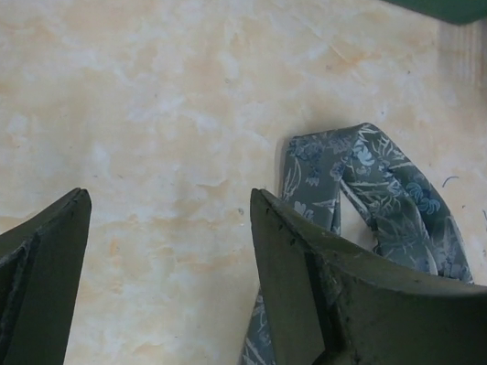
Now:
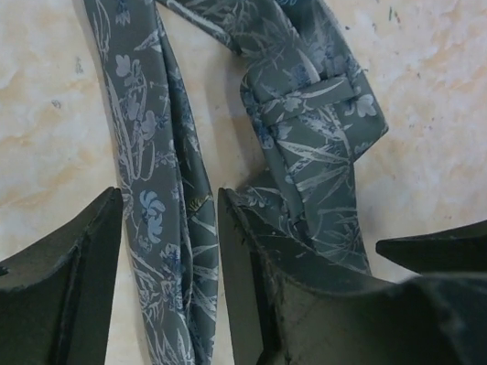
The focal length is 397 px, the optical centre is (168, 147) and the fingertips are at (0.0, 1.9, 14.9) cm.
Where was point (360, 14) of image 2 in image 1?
[474, 238]
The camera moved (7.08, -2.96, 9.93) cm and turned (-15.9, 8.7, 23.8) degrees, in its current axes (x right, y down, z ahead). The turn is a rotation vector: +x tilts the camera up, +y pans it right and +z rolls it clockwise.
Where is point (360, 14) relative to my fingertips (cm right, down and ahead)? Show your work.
Same point in image 1: (474, 238)
Lens distortion: small, but there's too little parallax to triangulate reliably
Depth: about 29.3 cm
Right of the camera: about 14.3 cm
Down from the camera: about -9.9 cm
Offset = (right, down, depth) - fingertips = (14.3, -9.9, 29.3) - (0.0, 1.9, 14.9) = (14.3, -11.8, 14.4) cm
Is that point where the fingertips would close? no
